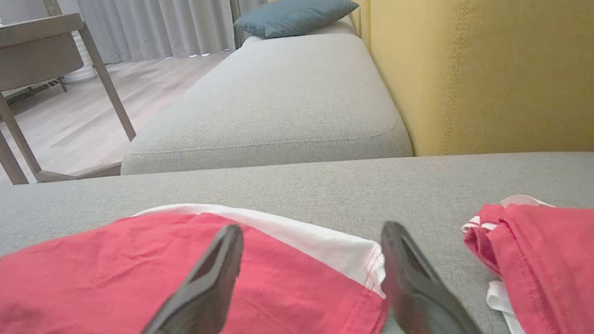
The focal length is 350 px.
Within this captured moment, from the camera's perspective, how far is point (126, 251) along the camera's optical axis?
20.8 cm

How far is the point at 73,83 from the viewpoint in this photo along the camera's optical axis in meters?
3.21

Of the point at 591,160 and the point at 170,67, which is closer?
the point at 591,160

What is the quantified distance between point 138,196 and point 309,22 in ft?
4.74

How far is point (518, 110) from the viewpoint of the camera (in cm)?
49.1

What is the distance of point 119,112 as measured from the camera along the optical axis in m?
1.32

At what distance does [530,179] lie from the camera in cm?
35.3

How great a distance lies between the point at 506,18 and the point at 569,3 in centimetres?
7.3

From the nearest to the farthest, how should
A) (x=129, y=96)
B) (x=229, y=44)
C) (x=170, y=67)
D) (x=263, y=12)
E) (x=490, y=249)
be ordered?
(x=490, y=249)
(x=263, y=12)
(x=129, y=96)
(x=170, y=67)
(x=229, y=44)

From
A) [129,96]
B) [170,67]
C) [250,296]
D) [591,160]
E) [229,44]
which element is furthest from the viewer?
[229,44]

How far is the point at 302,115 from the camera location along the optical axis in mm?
665

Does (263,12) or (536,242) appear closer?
(536,242)

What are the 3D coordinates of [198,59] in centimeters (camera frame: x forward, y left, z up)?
(359.3, 97.8, 106.0)

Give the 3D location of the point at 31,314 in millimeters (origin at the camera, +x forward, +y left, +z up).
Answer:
(148, 120, -66)

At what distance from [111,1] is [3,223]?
402.4 centimetres

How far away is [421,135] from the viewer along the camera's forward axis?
61.4 centimetres

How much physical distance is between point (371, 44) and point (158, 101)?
1524 millimetres

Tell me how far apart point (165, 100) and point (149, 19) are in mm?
1875

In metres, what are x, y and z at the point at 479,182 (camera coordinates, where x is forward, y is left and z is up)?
(0.353, -0.190, -0.016)

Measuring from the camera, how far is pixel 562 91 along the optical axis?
471 millimetres

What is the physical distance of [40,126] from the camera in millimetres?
2162

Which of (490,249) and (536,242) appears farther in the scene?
(490,249)

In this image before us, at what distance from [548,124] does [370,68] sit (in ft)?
1.82
